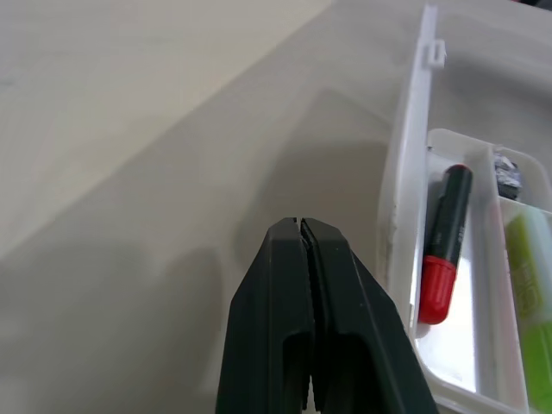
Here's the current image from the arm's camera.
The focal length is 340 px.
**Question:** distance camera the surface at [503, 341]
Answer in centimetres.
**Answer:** Roughly 13.9 centimetres.

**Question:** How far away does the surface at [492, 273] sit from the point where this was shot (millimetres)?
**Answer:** Roughly 165 millimetres.

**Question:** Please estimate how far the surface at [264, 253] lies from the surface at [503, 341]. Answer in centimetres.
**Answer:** Roughly 12.6 centimetres.

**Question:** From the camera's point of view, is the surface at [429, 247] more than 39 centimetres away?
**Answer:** No.

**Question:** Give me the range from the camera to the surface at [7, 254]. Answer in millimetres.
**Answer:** Roughly 146 millimetres.

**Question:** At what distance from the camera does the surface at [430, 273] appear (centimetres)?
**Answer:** Roughly 14.5 centimetres.

